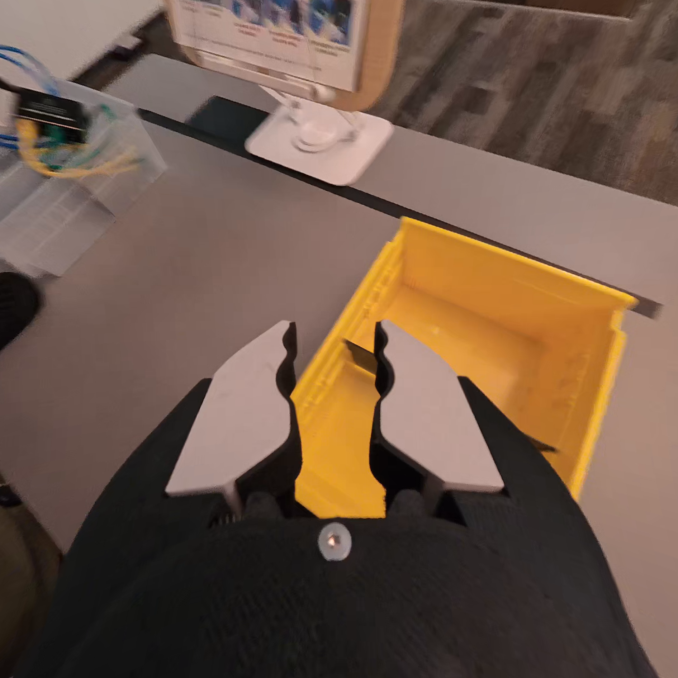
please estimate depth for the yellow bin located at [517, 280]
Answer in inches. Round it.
11 in
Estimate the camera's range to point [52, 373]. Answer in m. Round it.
0.41 m
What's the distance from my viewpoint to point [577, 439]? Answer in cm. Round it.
22 cm
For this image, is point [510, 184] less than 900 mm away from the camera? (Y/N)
Y
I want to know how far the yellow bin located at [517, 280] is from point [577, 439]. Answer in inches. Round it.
6 in
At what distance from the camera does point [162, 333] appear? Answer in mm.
408 mm
